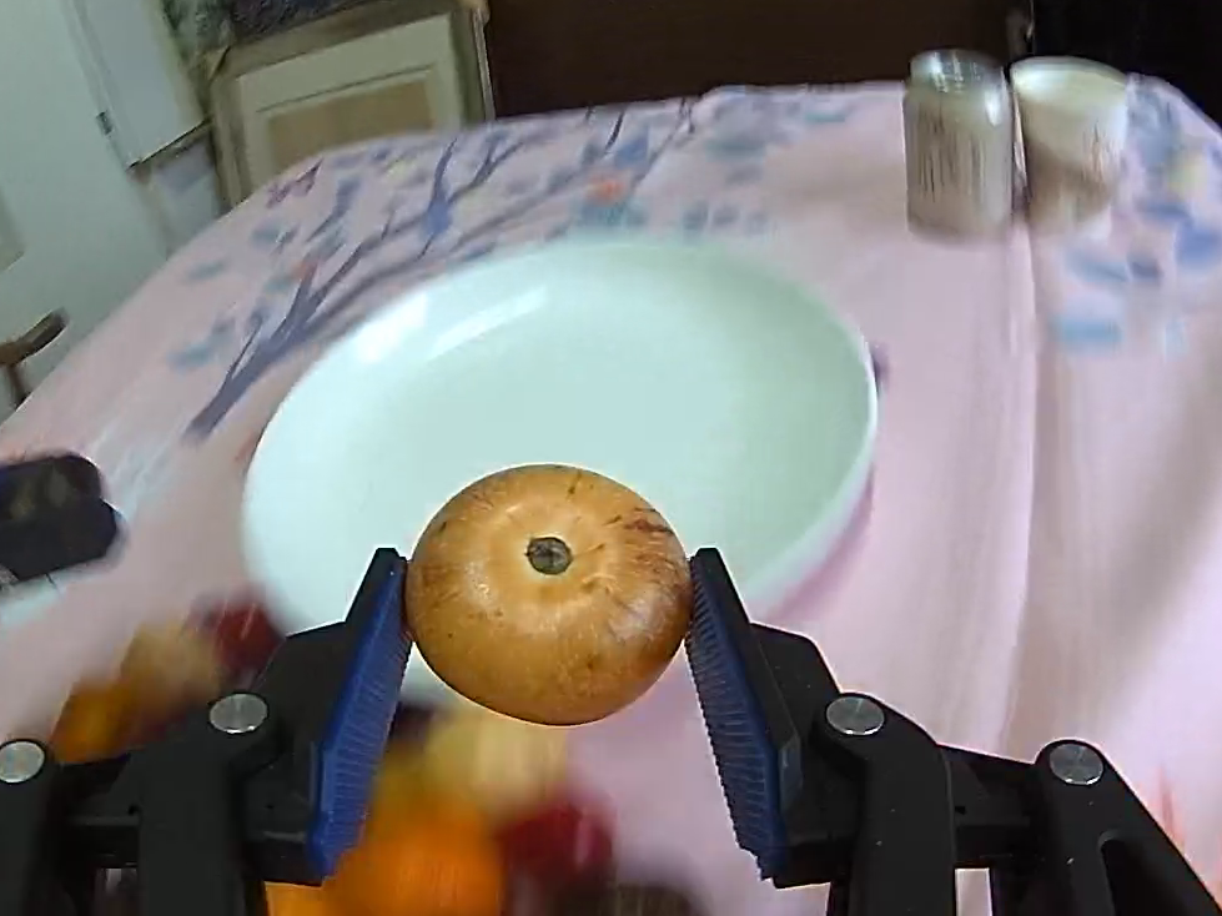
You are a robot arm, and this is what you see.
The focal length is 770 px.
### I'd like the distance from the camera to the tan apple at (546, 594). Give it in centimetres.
Around 10.7 centimetres

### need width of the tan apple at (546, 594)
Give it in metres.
Around 0.043 metres

